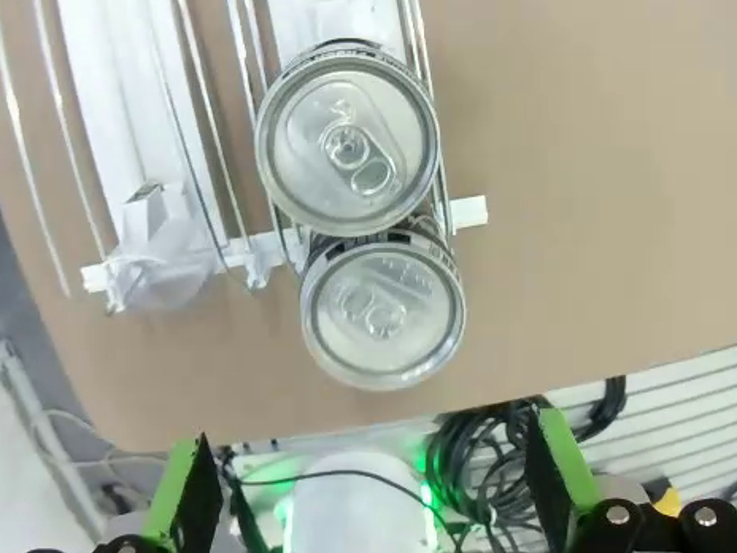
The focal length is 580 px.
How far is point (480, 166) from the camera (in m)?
0.317
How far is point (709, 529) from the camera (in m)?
0.082
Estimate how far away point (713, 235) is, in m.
0.330
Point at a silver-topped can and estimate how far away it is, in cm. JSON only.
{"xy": [347, 129], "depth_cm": 16.3}
